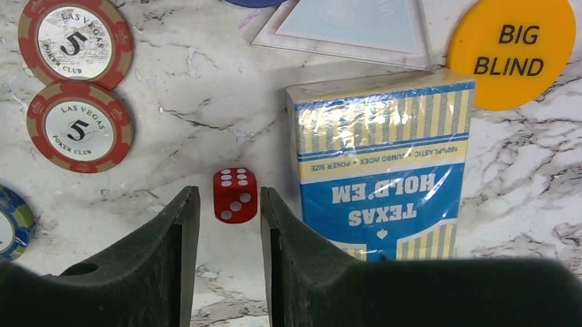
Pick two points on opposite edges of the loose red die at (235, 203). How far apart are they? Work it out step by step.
Actual span: about 2.3 cm
Endpoints: (235, 167), (235, 224)
Span in pixels = 224 - 167 = 57 px
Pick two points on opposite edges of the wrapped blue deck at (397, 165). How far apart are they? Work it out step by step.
Actual span: about 6.5 cm
Endpoints: (296, 169), (464, 163)
Span in pixels = sqrt((464 - 296)^2 + (169 - 163)^2) = 168 px
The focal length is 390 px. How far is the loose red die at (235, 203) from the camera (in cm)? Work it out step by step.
Distance = focal length * actual span / span in pixels = 390 * 2.3 / 57 = 15.7 cm
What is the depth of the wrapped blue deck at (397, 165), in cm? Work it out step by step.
Distance = focal length * actual span / span in pixels = 390 * 6.5 / 168 = 15.1 cm
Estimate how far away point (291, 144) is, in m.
0.152
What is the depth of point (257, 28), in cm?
14.2
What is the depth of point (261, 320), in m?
0.202
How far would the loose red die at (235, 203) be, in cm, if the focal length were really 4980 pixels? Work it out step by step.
Distance = focal length * actual span / span in pixels = 4980 * 2.3 / 57 = 200.9 cm
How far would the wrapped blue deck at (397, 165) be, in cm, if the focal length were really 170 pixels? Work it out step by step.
Distance = focal length * actual span / span in pixels = 170 * 6.5 / 168 = 6.6 cm
